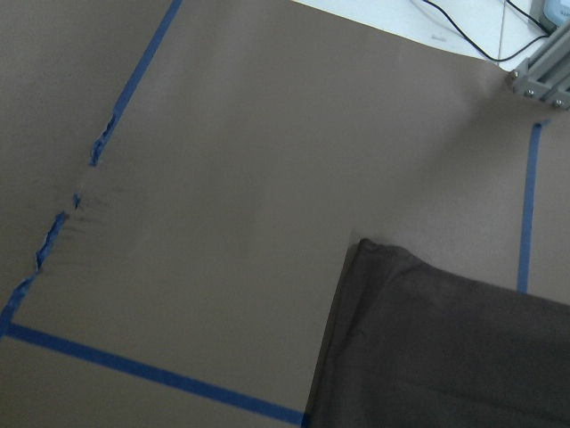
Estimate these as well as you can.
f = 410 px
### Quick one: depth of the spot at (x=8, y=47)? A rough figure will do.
390 mm

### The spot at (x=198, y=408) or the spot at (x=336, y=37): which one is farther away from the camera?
The spot at (x=336, y=37)

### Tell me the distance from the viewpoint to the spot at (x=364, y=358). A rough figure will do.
334 mm

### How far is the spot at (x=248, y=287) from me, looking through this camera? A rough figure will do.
343 mm

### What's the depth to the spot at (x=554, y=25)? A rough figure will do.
622 mm

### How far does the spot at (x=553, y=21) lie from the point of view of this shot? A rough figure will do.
617 mm

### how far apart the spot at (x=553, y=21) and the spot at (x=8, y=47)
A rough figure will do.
715 mm

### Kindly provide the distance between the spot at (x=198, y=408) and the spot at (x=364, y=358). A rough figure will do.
134 mm

